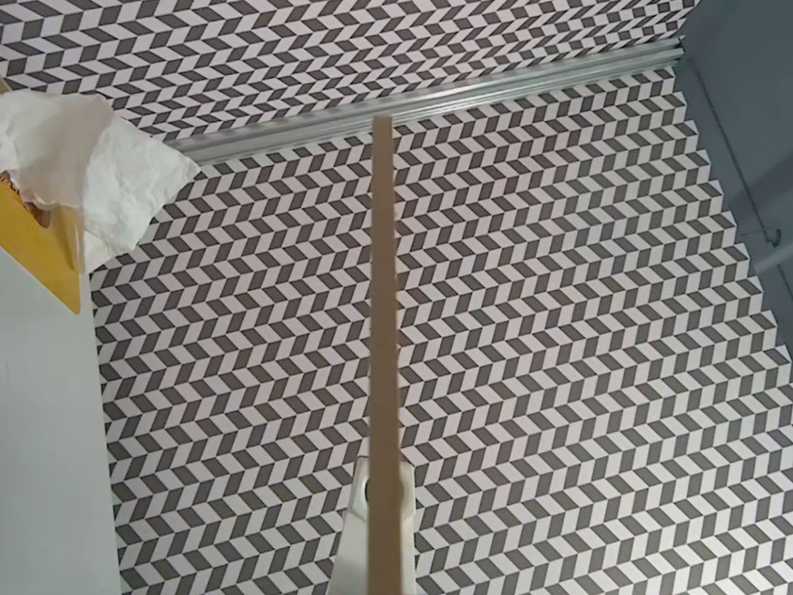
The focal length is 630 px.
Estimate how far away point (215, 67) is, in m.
0.796
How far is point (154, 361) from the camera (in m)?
0.866
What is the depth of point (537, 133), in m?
1.006
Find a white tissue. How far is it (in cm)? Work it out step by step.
Pixel: (77, 157)
Edges: (26, 199), (114, 113)
Span in the image = √((114 - 26)² + (199 - 113)²) = 123 px
True span ≈ 8.7 cm
Distance from the camera = focal length × true span / span in the image = 630 × 8.7 / 123 = 44.6 cm
